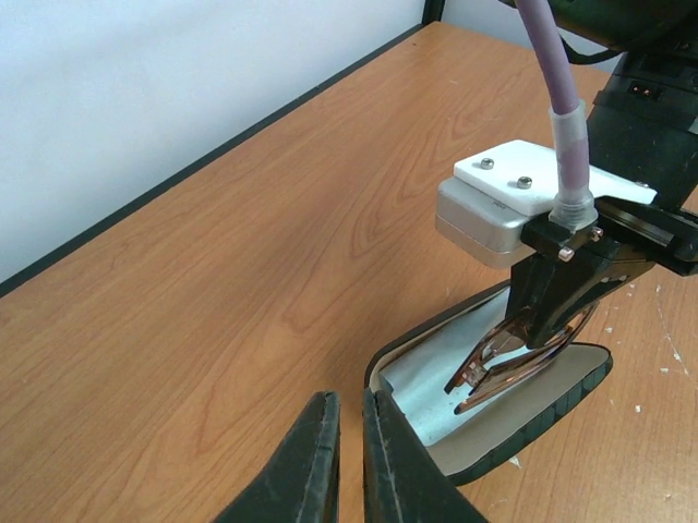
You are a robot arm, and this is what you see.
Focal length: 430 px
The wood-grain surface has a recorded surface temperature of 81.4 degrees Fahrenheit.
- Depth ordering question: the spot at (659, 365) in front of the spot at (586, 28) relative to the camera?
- No.
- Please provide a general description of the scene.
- A robotic arm with a white plate, a purple tube and copper-coloured looped fingers reaches into an open case with a pale lining on a wood-grain surface. Two dark gripper fingers extend from the bottom edge of the photo towards the case. A white panel with a dark lower edge stands behind the surface.
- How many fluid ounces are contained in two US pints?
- Two US pints contain 32 US fluid ounces.
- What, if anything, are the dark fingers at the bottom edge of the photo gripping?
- The dark fingers at the bottom edge do not appear to be gripping anything, although their tips are close to the rim of the open case.
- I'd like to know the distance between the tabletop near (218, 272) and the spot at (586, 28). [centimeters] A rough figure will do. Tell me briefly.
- About 30 centimeters apart.
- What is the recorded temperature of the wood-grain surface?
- 81.4 degrees Fahrenheit.
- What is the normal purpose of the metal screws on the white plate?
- Fastening parts together.
